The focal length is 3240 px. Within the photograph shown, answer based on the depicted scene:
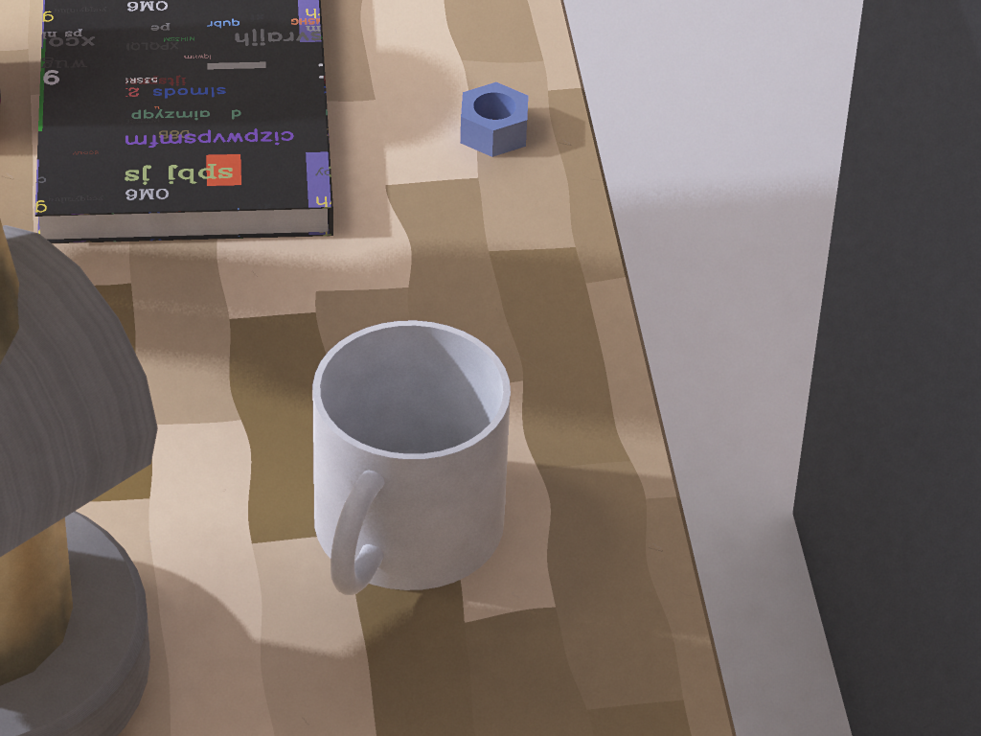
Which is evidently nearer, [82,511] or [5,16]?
[82,511]

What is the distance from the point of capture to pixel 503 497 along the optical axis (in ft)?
4.50

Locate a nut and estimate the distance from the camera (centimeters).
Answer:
(493, 119), 159.0 centimeters

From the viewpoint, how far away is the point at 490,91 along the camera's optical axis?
1579 mm

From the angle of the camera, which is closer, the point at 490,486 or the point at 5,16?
the point at 490,486

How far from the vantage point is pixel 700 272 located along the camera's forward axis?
272.3 cm

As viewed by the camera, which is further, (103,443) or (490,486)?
(490,486)

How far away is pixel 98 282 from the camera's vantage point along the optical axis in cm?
149.8

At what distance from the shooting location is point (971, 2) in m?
1.91

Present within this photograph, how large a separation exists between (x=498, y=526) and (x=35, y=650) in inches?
8.38

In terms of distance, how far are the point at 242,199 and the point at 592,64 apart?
4.698ft

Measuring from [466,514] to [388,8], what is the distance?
0.39 meters

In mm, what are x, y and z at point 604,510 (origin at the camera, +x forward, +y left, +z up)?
(1403, -50, -62)

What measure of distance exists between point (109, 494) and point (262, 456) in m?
0.07

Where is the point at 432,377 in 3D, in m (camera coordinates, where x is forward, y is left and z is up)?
(1.388, 0.025, -0.004)

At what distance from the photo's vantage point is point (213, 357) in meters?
1.46

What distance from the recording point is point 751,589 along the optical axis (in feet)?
8.09

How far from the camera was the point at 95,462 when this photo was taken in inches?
47.86
